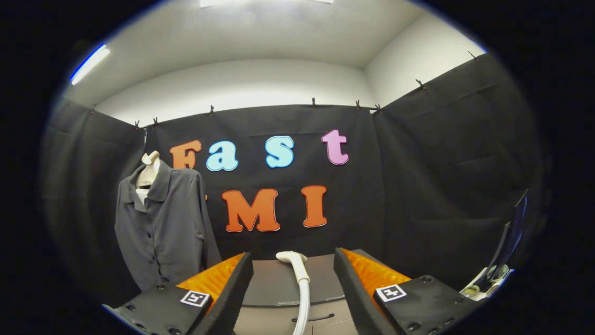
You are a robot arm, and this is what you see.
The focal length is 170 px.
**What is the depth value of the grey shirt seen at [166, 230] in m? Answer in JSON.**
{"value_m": 0.394}

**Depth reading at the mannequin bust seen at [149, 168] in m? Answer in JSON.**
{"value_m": 0.460}

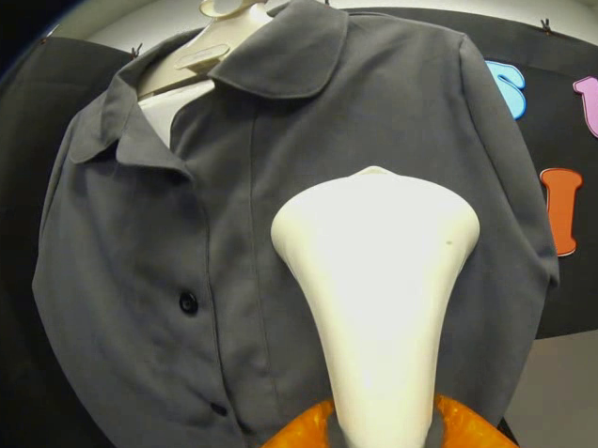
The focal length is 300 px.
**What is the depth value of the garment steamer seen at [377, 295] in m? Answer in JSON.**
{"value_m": 0.102}

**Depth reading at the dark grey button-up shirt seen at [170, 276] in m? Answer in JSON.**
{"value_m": 0.200}

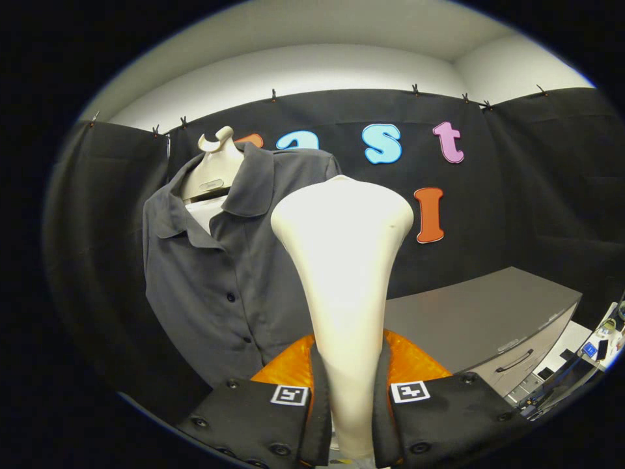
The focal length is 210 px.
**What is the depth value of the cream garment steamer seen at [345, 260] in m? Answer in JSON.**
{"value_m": 0.106}

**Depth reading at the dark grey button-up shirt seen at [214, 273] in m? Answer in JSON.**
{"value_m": 0.335}

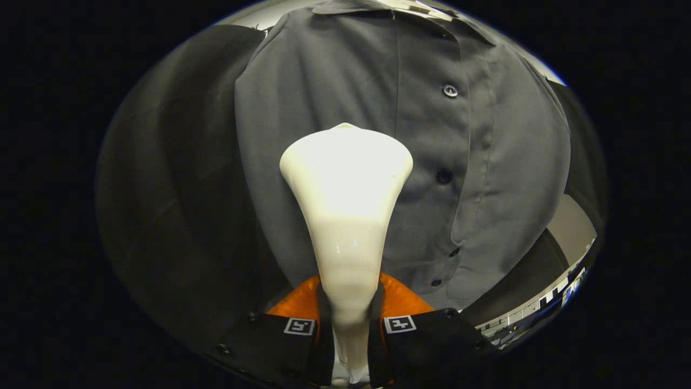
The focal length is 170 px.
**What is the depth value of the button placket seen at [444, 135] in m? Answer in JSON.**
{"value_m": 0.144}

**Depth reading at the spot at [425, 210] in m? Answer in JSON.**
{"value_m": 0.180}

